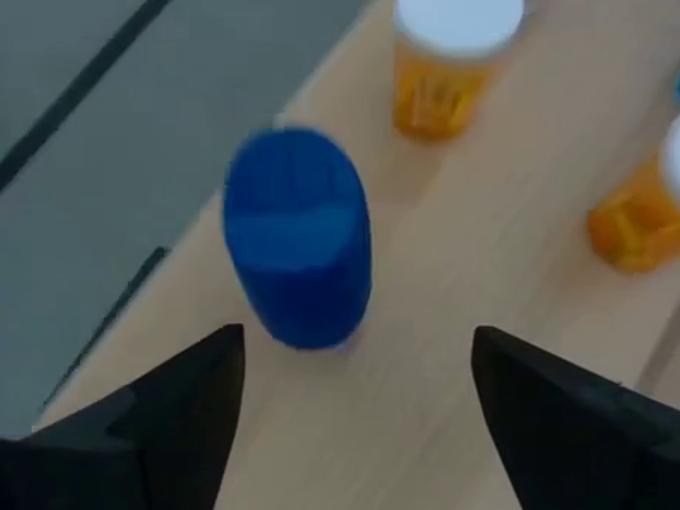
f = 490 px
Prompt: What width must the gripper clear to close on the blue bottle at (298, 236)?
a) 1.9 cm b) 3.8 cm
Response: b)

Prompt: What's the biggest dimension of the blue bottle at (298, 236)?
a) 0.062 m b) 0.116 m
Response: a)

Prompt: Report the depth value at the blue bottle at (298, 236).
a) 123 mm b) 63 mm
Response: a)

